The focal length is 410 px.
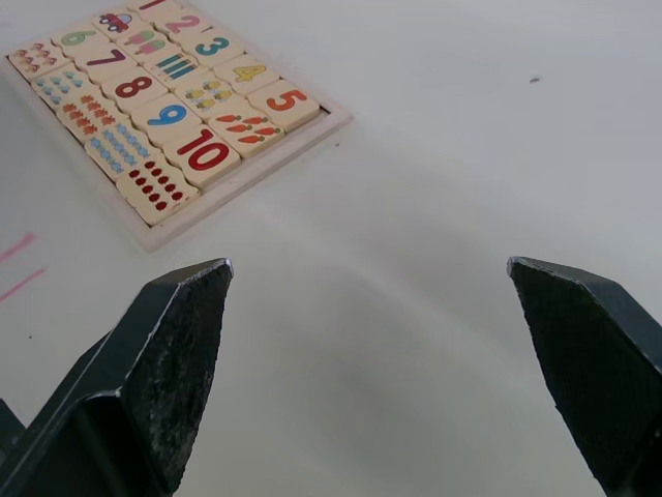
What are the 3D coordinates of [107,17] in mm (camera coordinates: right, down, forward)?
(-154, -159, 277)

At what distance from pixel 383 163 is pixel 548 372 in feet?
0.458

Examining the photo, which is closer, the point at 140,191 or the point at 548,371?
the point at 548,371

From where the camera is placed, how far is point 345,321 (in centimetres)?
15.9

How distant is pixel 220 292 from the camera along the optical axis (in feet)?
0.310

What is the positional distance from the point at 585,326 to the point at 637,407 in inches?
0.60

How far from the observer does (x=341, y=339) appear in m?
0.155

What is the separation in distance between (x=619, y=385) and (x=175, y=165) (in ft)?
0.641

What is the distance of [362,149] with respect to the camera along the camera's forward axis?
0.210 m

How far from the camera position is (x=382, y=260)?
0.174 m

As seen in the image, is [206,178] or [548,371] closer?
[548,371]

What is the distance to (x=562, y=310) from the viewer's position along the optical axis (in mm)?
80

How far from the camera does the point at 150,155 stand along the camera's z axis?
0.204 meters

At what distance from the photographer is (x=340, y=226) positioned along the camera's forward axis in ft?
0.603

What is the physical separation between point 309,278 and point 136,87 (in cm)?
16.2

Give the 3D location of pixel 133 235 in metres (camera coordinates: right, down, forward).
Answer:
(-0.088, -0.004, 0.182)

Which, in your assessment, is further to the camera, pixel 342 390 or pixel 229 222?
pixel 229 222

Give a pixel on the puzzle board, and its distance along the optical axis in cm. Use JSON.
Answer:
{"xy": [256, 169], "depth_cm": 20.1}
